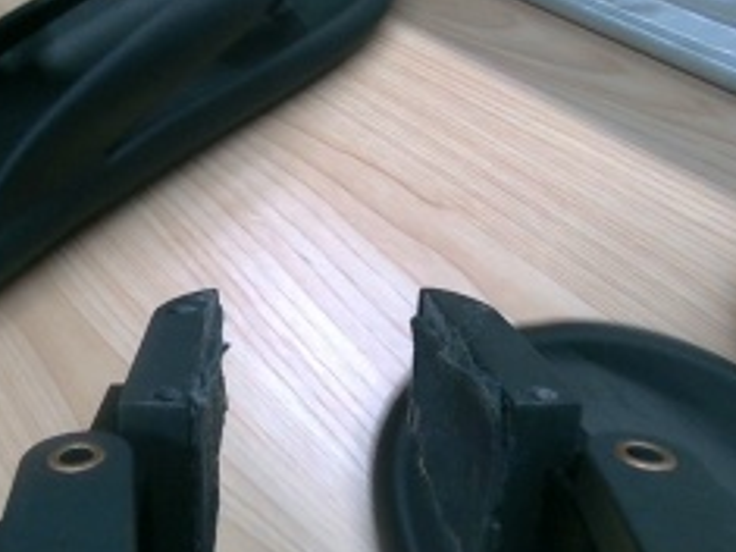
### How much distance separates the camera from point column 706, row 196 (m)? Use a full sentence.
The depth of point column 706, row 196 is 0.241 m.

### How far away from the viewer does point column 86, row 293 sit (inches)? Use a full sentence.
From the viewpoint of this photo, point column 86, row 293 is 9.2 in away.

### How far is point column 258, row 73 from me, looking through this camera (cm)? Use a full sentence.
The z-distance from the camera to point column 258, row 73 is 26.5 cm.

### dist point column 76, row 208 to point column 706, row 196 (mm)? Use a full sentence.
Point column 706, row 196 lies at a distance from point column 76, row 208 of about 214 mm.

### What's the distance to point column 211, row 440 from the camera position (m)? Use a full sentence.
The z-distance from the camera to point column 211, row 440 is 0.078 m.

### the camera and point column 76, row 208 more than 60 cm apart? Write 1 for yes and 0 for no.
0

